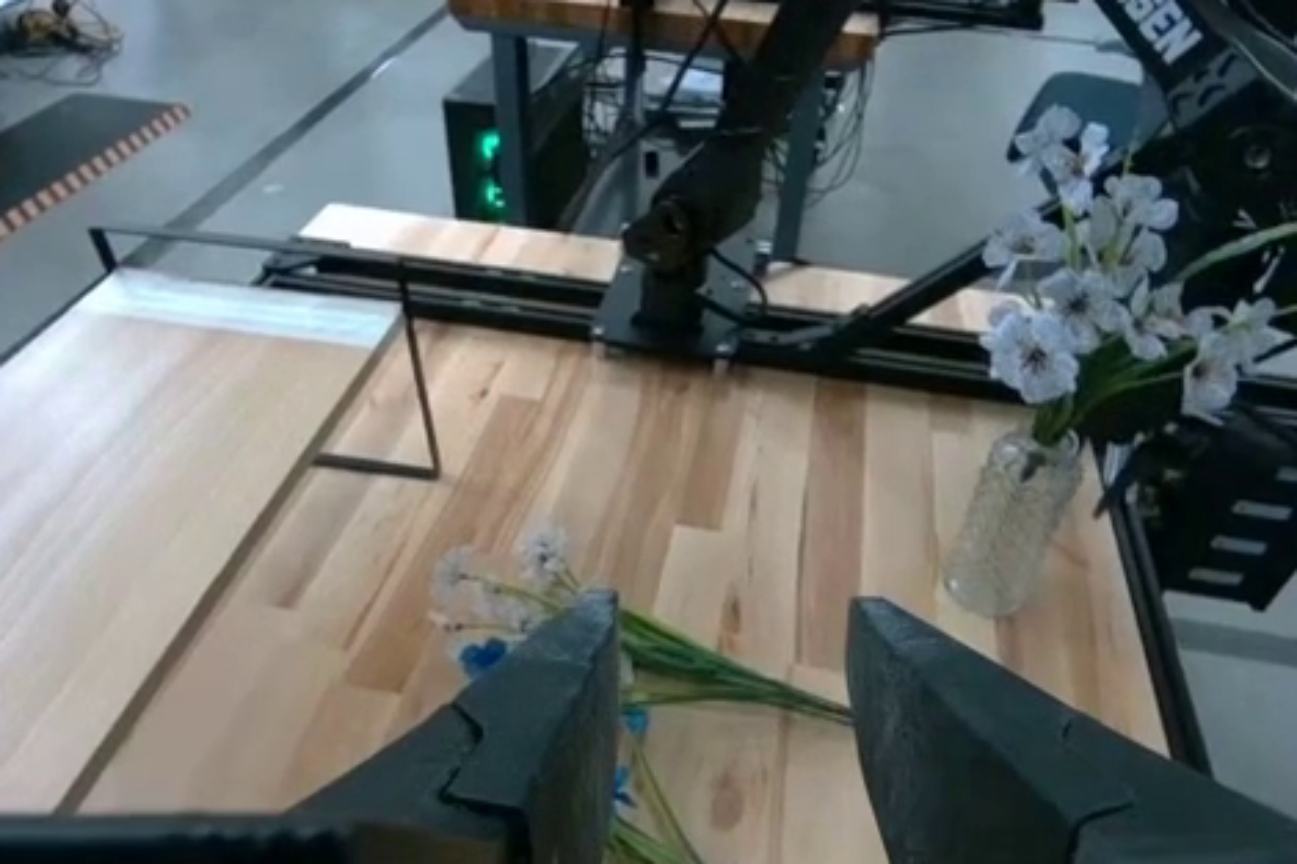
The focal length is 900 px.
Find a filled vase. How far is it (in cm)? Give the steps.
Position in the image: (1011, 523)
Edge pixels: (969, 502), (1056, 538)
Size in the image = sqrt((1056 - 969)^2 + (538 - 502)^2) = 94 px
True size ≈ 5.7 cm
Distance from the camera = focal length * true size / size in the image = 900 * 5.7 / 94 = 54.6 cm
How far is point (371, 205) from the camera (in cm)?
275.4
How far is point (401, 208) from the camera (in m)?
2.748
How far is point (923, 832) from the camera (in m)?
0.084
